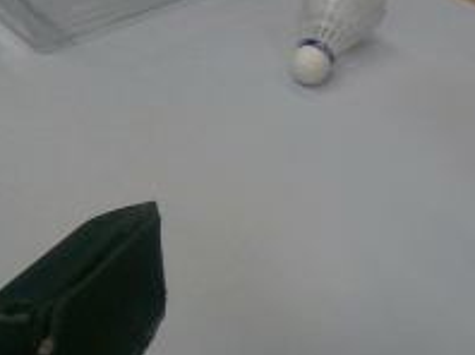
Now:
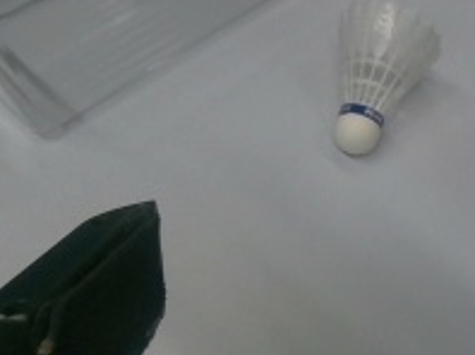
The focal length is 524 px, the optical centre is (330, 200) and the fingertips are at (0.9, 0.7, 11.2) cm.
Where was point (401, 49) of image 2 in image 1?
[351, 1]
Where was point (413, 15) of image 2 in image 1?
out of view
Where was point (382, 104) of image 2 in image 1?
[333, 44]
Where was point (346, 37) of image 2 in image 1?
out of view
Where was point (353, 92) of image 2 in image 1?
[309, 31]
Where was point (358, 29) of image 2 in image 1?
out of view
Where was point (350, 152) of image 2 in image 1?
[305, 82]
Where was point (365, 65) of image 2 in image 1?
[320, 11]
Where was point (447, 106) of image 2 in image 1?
[390, 61]
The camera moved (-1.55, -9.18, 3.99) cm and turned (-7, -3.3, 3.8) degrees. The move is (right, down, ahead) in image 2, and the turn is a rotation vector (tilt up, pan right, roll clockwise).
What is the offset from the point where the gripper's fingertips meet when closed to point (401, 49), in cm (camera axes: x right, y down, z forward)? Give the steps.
Same point in image 1: (351, 1)
Lens distortion: small
With the camera's turn undone = (351, 1) rotated by (7, 3.3, -3.8) degrees = (367, -79)
Disparity in y = -79 - 49 = -128 px
Pixels from centre = -79 - 200 = -279 px
Depth = (focal length * move down - pixels from centre * move ahead) / disparity = (524 * (-9.18) - (-279) * 3.99) / (-128) = (-4810.32 - (-1113.21)) / (-128) = -3697.11 / (-128) = 28.9 cm
Right of the camera = (x - centre x) * depth / focal length = (401 - 330) * 28.9 / 524 = 3.9 cm
Down from the camera = (y - centre y) * depth / focal length = (49 - 200) * 28.9 / 524 = -8.3 cm
From the fingertips = (right, down, depth) - fingertips = (3.9, -8.3, 28.9) - (0.9, 0.7, 11.2) = (3.0, -9.0, 17.7) cm
Between the fingers? no
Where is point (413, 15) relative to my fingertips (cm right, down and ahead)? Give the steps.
Same point in image 1: out of view, so can't triangulate
Depth by eye ~ 28.2 cm
Right of the camera = (x - centre x) * depth / focal length = (413 - 330) * 28.2 / 524 = 4.5 cm
Down from the camera = (y - centre y) * depth / focal length = (15 - 200) * 28.2 / 524 = -10.0 cm
From the fingertips = (right, down, depth) - fingertips = (4.5, -10.0, 28.2) - (0.9, 0.7, 11.2) = (3.6, -10.7, 17.0) cm
Between the fingers? no
